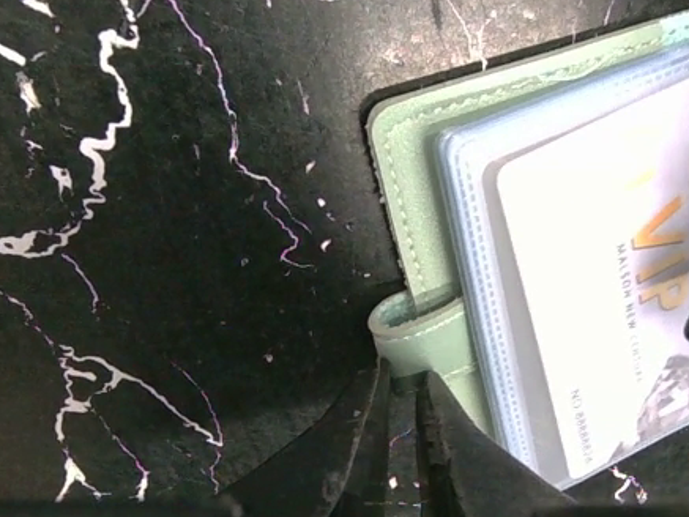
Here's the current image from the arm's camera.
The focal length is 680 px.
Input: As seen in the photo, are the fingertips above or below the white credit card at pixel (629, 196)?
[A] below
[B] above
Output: A
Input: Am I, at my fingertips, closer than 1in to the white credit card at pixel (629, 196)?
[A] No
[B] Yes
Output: A
